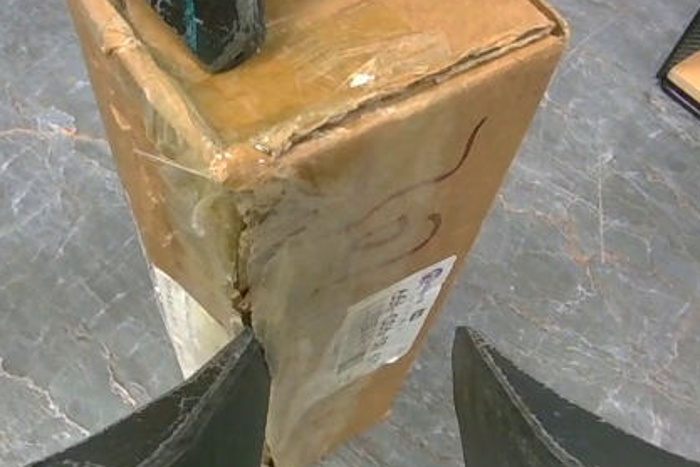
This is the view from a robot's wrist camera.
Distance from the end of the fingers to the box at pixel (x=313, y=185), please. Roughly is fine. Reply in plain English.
Right now, the box is 0.05 metres from the gripper tips.
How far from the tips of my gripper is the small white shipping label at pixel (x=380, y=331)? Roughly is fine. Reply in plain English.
Measured at the fingertips, my distance to the small white shipping label at pixel (x=380, y=331) is 0.05 metres.
